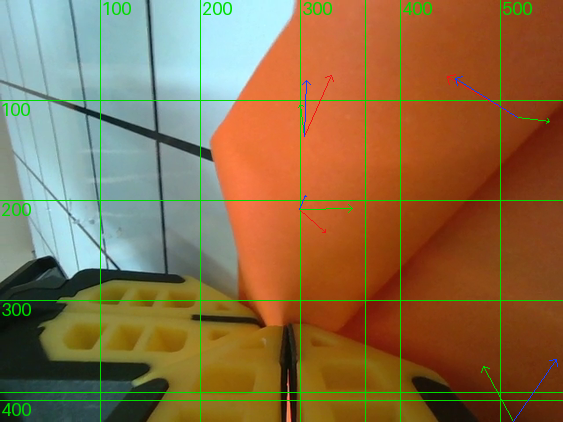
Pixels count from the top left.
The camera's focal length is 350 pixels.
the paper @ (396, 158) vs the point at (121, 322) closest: the paper @ (396, 158)
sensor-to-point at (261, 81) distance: 82 mm
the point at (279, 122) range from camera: 81 mm
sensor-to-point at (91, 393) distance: 84 mm
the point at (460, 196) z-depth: 61 mm
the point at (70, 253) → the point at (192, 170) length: 289 mm
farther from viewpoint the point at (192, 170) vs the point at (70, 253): the point at (70, 253)
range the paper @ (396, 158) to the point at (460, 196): 13 mm
